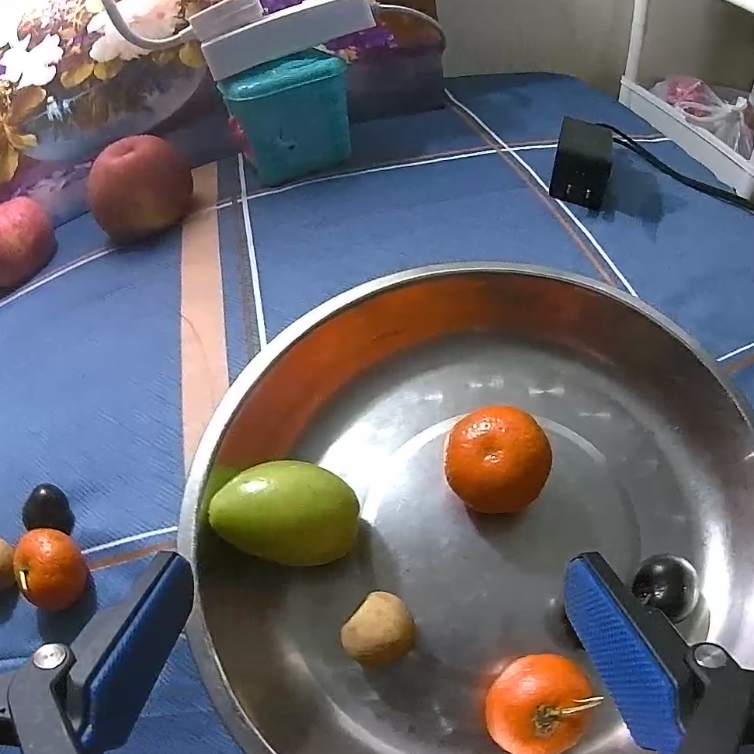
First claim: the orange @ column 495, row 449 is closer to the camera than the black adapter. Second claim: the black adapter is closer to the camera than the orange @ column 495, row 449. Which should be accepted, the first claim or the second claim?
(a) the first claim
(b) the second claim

a

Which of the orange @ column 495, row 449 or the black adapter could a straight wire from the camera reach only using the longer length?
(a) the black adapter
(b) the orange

a

